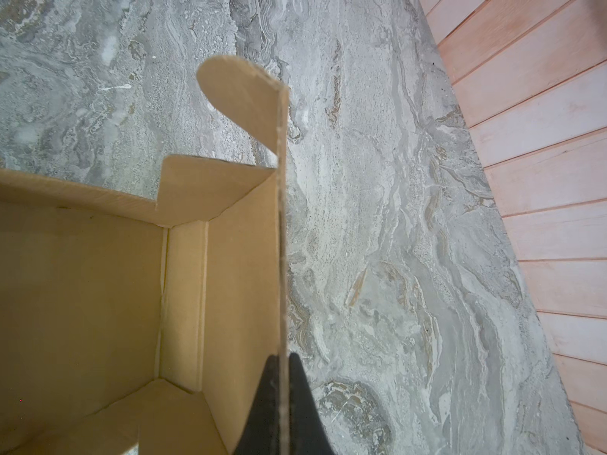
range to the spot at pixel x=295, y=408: 68 millimetres
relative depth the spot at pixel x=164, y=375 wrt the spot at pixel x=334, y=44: -148 millimetres
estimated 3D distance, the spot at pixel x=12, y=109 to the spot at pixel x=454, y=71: 579 millimetres
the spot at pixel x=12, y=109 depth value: 215 millimetres
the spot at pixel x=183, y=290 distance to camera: 210 millimetres
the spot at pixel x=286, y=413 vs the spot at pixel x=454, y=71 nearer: the spot at pixel x=286, y=413
